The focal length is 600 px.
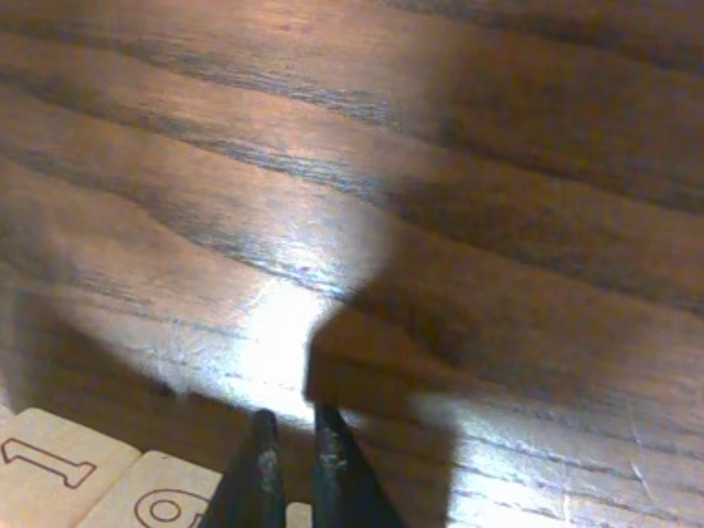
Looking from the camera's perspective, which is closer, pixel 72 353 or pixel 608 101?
pixel 608 101

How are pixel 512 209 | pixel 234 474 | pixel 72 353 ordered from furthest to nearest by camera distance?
pixel 72 353
pixel 512 209
pixel 234 474

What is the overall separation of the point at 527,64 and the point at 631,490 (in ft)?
0.22

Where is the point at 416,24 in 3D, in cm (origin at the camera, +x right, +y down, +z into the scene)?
(0.9, -3.6, 8.9)

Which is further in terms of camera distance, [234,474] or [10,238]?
[10,238]

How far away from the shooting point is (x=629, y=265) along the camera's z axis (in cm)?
9.2

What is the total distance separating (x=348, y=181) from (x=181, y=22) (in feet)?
0.13

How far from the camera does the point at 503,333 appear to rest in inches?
3.87

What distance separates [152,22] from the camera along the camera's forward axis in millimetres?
96

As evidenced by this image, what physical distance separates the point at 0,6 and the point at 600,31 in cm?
10.2

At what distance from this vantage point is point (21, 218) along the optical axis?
11.1cm

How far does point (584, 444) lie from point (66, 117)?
10.5 cm

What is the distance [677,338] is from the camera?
0.09 metres

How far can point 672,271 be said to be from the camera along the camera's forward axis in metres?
0.09

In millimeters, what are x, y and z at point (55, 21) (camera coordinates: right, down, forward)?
(-53, -44, 99)

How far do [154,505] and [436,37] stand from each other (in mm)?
91

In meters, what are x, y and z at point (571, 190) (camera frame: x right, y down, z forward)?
(0.032, -0.011, 0.091)

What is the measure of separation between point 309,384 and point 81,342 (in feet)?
0.16

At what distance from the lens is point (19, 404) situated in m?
0.12

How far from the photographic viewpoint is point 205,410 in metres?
0.11

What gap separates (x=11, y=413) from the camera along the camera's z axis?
123mm

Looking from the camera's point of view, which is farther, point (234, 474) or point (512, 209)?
point (512, 209)

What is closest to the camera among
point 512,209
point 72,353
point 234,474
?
point 234,474
